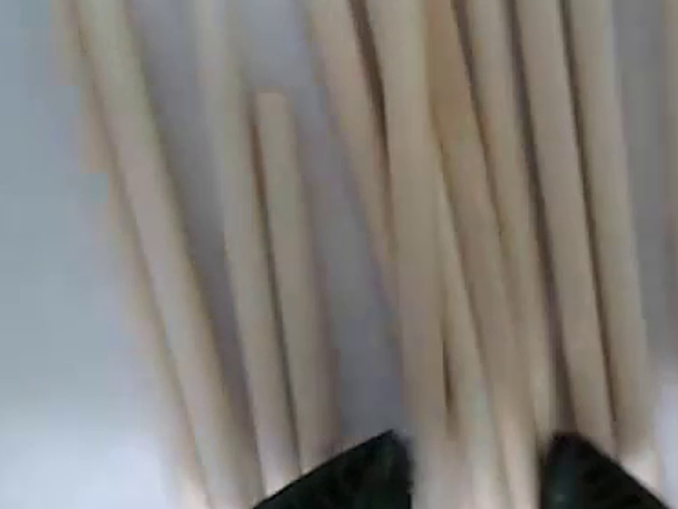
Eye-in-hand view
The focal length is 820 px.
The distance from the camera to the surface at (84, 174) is 0.123 m.
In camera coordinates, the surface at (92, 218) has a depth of 0.125 m.
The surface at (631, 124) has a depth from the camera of 0.121 m.
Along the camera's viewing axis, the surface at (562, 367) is 0.126 m out.
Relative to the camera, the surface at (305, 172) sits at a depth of 0.122 m.
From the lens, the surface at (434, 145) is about 0.117 m away.
